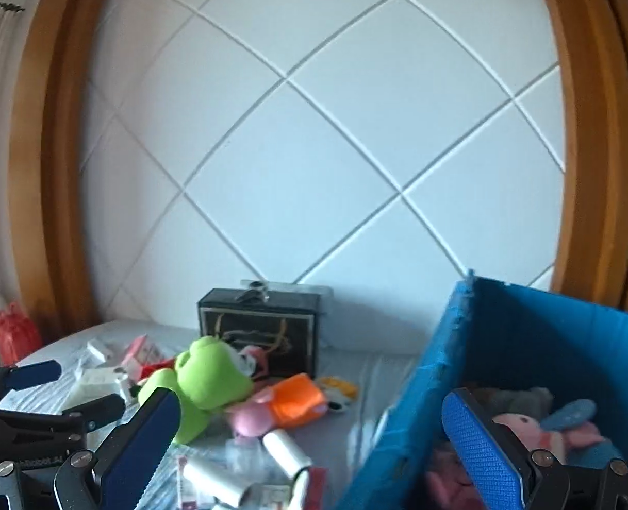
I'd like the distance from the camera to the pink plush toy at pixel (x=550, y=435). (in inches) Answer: It's roughly 9.7 in from the lens.
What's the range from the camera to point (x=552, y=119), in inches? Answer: About 24.0 in from the camera.
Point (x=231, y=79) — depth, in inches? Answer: Looks like 29.5 in.
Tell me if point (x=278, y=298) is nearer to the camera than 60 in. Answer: yes
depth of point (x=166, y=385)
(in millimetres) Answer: I'd say 450 mm.
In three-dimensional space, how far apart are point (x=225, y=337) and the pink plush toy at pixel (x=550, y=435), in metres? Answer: Close to 0.641 m.
